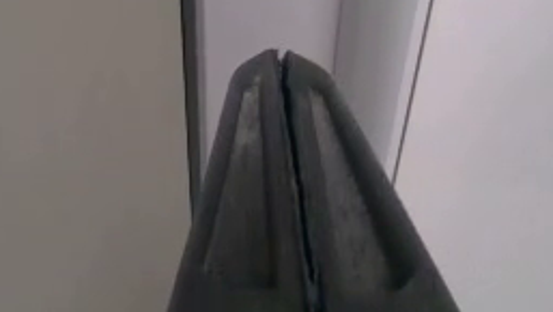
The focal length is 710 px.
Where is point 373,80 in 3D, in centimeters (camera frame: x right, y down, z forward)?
(10.5, -8.4, 78.4)

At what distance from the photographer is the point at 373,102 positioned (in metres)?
0.784

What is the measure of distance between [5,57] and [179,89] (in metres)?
0.160

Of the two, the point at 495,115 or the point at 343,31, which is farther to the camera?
the point at 343,31

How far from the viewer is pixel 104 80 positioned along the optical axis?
0.636m

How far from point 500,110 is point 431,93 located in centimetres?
7.7

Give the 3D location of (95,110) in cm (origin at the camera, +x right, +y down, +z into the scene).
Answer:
(-17.3, -4.3, 65.8)

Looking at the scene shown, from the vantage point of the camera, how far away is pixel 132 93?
0.649 meters

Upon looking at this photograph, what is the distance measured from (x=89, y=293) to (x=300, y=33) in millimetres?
443

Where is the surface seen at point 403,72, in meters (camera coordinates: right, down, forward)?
(0.120, -0.081, 0.679)

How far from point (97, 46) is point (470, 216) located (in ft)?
1.509

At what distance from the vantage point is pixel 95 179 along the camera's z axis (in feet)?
2.356

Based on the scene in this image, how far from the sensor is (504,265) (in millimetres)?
884

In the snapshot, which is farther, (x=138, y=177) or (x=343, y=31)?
(x=343, y=31)

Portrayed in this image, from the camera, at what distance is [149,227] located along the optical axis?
2.545ft

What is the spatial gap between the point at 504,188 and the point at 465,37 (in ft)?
0.700

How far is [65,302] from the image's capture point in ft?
2.792

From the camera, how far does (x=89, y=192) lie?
731 mm

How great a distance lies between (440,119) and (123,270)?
396 millimetres

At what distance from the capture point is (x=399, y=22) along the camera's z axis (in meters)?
0.684
